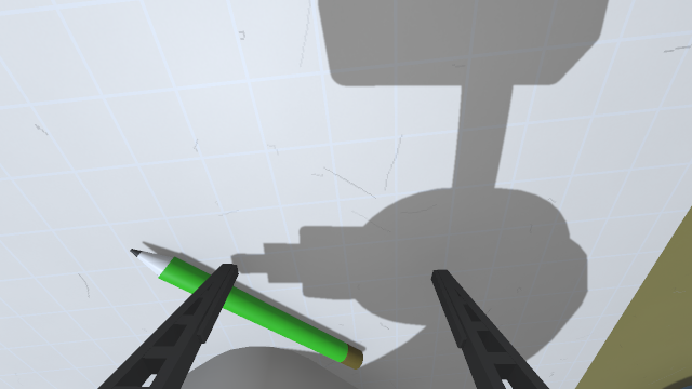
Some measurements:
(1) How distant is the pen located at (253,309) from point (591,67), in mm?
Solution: 152 mm
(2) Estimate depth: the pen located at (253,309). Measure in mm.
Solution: 116 mm
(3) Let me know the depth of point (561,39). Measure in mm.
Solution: 77 mm
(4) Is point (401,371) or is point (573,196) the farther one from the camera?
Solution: Point (401,371)
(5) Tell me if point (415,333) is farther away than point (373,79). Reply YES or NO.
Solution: YES
